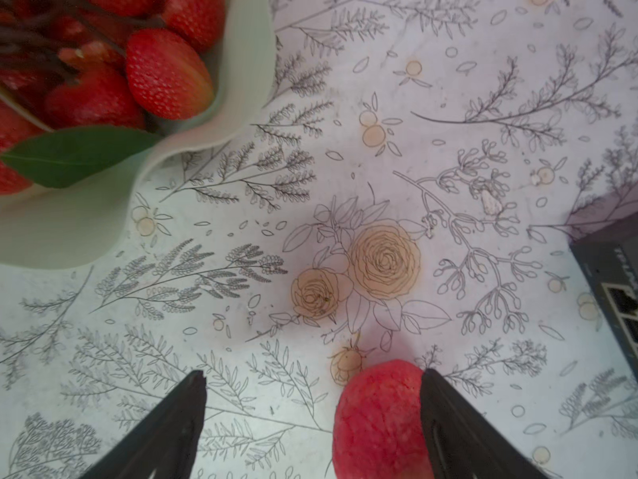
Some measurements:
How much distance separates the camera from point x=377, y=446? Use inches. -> 3.9
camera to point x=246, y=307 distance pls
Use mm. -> 150
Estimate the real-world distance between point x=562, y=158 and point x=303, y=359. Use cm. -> 17.3
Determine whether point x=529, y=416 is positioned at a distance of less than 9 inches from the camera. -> Yes
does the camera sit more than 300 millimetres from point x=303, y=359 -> No
